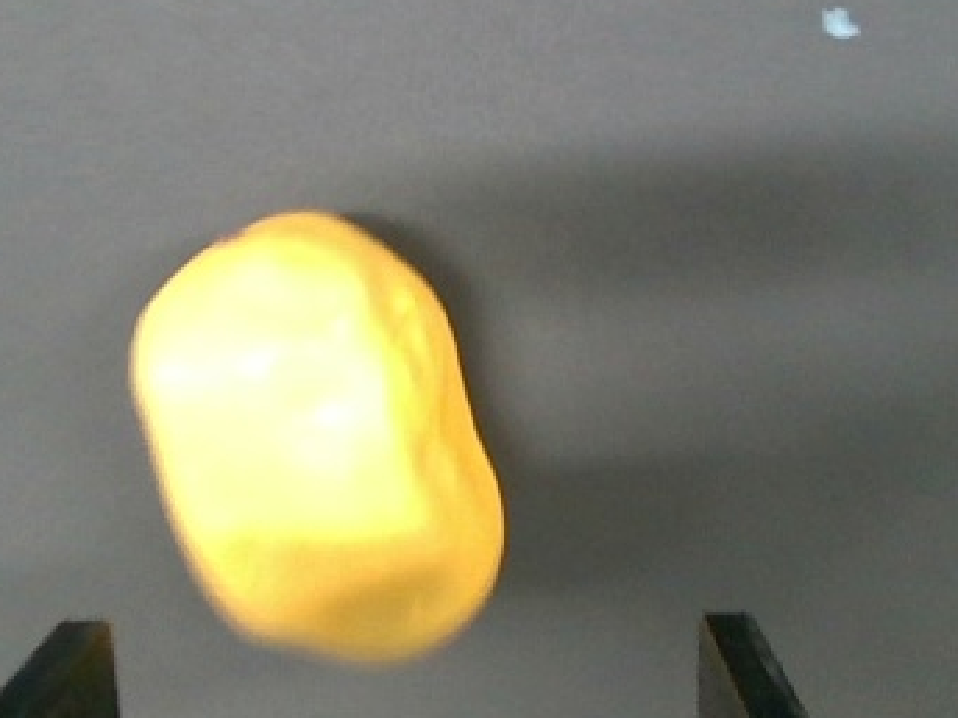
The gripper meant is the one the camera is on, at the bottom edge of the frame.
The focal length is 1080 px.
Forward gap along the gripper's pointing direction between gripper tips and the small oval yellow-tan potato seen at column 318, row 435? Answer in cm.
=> 2.7
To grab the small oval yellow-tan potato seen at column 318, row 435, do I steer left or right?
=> left
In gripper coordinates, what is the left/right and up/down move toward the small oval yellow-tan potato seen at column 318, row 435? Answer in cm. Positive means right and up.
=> [-1.8, 3.4]
